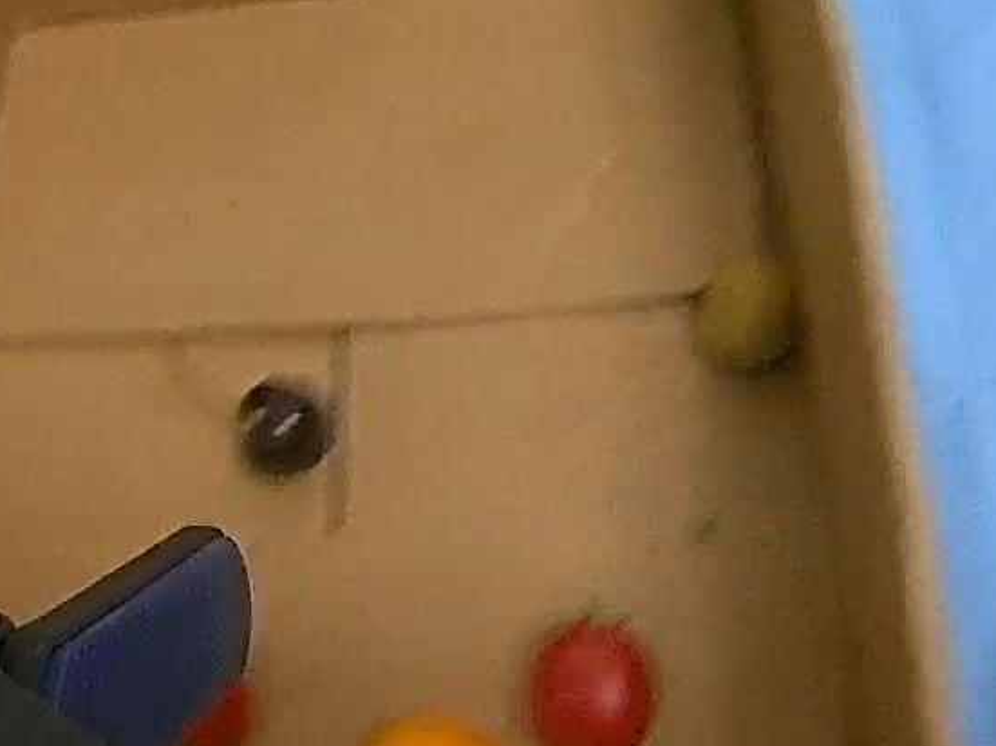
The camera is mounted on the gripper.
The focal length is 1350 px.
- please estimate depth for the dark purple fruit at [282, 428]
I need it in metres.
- 0.349 metres
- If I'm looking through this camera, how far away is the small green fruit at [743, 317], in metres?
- 0.358 metres
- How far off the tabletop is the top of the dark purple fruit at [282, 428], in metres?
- 0.048 metres
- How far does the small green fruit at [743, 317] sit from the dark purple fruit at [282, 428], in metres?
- 0.128 metres
